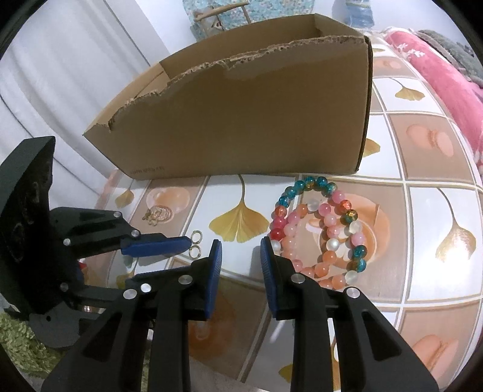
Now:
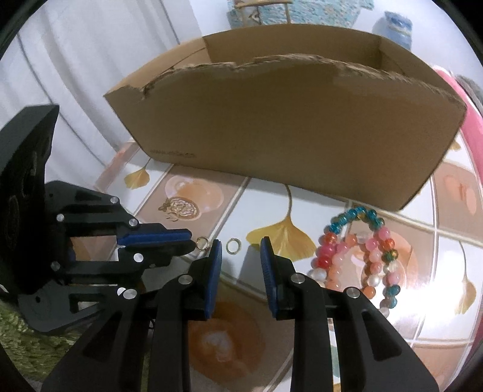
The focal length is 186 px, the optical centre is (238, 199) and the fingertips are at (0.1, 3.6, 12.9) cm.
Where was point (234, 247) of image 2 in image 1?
[197, 238]
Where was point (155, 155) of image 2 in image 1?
[135, 175]
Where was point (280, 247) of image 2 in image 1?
[237, 229]
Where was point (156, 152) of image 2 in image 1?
[134, 172]
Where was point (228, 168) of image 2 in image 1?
[192, 172]
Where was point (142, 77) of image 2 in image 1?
[107, 114]
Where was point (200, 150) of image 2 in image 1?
[167, 162]
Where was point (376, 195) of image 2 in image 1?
[324, 163]
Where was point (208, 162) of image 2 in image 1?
[174, 171]
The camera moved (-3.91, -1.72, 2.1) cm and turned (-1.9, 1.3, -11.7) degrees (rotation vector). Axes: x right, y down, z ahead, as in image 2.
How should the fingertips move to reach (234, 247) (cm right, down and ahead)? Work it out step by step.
In image 1: (197, 238)
Lens distortion: small
Without the rotation = (197, 238) rotated by (1.9, -1.3, 11.7) degrees = (186, 222)
Shift in x = 186 - 234 = -48 px
Pixels from centre = 186 - 238 = -52 px
Depth = (focal length · move right - pixels from centre · move ahead) / shift = (186 · (-3.91) - (-52) · 2.1) / (-48) = (-727.26 - (-109.2)) / (-48) = -618.06 / (-48) = 12.9 cm
Right of the camera = (x - centre x) · depth / focal length = (234 - 238) · 12.9 / 186 = -0.3 cm
Down from the camera = (y - centre y) · depth / focal length = (247 - 199) · 12.9 / 186 = 3.3 cm
Offset = (right, down, depth) - fingertips = (-0.3, 3.3, 12.9) - (0.1, 3.6, 12.9) = (-0.4, -0.3, 0.0) cm
Would closing now pinch that exact spot? yes
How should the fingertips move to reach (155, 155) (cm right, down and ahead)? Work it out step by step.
In image 1: (135, 175)
Lens distortion: too large to triangulate
Depth ≈ 20.6 cm
Right of the camera ≈ -10.2 cm
Down from the camera ≈ -5.4 cm
Offset = (right, down, depth) - fingertips = (-10.2, -5.4, 20.6) - (0.1, 3.6, 12.9) = (-10.3, -9.0, 7.7) cm
Would closing now pinch that exact spot? no
